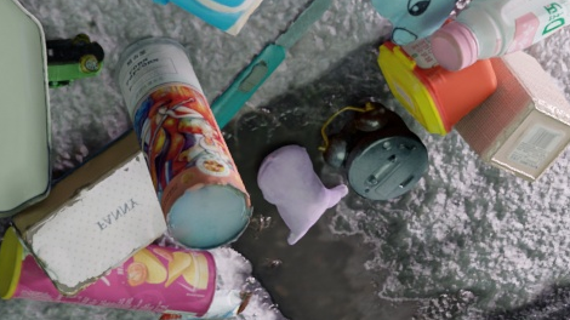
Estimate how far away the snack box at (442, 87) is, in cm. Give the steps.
Edge pixels: (382, 74), (496, 74)
Physical size across the view: about 10.6 cm
Size in the image = 496 - 382 = 114 px
Focal length: about 1110 px
Depth = focal length * physical size / size in the image = 1110 * 10.6 / 114 = 103.2 cm
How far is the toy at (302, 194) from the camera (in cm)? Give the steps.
Edge pixels: (264, 158), (320, 217)
Physical size across the view: about 8.2 cm
Size in the image = sqrt((320 - 264)^2 + (217 - 158)^2) = 81 px
Depth = focal length * physical size / size in the image = 1110 * 8.2 / 81 = 112.4 cm
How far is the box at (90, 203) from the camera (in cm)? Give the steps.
Edge pixels: (23, 249), (146, 162)
Physical size across the view: about 13.8 cm
Size in the image = sqrt((146 - 23)^2 + (249 - 162)^2) = 151 px
Depth = focal length * physical size / size in the image = 1110 * 13.8 / 151 = 101.4 cm
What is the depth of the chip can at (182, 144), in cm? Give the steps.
Edge pixels: (148, 37), (219, 246)
Physical size across the view: about 18.5 cm
Size in the image = sqrt((219 - 148)^2 + (246 - 37)^2) = 221 px
Depth = focal length * physical size / size in the image = 1110 * 18.5 / 221 = 92.9 cm
